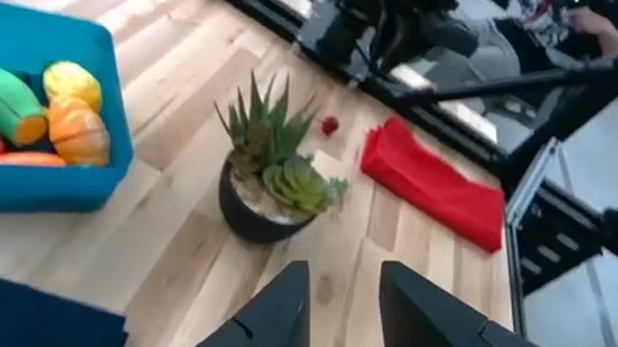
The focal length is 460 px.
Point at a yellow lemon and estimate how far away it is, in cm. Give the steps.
Position in the image: (71, 84)
Endpoints: (44, 75), (101, 90)
Size in pixels = sqrt((101 - 44)**2 + (90 - 75)**2) = 59 px
True size ~ 5.0 cm
Depth = focal length * true size / size in pixels = 460 * 5.0 / 59 = 39.0 cm
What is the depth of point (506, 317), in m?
0.580
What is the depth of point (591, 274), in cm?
279.7
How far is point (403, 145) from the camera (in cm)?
67.4
